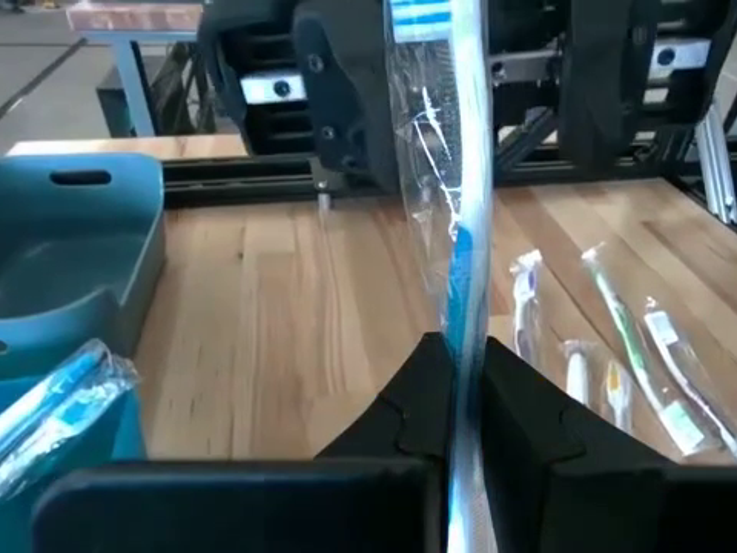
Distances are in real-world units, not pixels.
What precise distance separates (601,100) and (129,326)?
31.2cm

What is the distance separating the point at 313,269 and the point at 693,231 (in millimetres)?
388

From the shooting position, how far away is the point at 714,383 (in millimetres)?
326

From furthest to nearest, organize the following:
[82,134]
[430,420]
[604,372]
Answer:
1. [82,134]
2. [604,372]
3. [430,420]

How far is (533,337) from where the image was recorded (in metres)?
0.368

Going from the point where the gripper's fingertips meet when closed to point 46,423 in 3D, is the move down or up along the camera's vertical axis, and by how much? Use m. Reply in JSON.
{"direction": "down", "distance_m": 0.048}

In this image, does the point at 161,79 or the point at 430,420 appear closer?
the point at 430,420

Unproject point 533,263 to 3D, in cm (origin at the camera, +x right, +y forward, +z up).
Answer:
(14.1, 41.1, 1.1)

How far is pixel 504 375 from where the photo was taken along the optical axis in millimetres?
82

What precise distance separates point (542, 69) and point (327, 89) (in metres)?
0.080

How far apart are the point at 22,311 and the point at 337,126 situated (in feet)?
1.103

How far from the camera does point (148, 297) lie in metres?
0.387

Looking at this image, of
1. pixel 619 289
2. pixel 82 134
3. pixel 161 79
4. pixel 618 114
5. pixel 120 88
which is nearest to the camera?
pixel 618 114

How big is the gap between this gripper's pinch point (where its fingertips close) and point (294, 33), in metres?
0.123

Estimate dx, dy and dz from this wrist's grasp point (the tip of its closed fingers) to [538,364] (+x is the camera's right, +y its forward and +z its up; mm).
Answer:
(101, 237, -43)

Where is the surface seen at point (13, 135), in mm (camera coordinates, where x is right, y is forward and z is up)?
(-1817, 2719, 722)

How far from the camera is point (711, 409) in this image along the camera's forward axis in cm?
30.2

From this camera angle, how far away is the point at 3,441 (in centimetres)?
23.5

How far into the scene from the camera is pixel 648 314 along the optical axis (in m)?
0.372

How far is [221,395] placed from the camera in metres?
0.331

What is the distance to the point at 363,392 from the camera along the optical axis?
1.084 feet

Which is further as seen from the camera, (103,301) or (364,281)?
(364,281)

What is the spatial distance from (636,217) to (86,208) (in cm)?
52.8

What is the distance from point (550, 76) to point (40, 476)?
286 mm

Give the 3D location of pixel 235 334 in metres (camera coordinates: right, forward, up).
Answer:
(-0.096, 0.375, -0.042)

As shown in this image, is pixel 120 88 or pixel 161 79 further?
pixel 120 88

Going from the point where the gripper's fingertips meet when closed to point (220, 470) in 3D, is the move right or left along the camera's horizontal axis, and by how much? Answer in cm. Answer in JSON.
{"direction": "left", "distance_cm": 3.1}
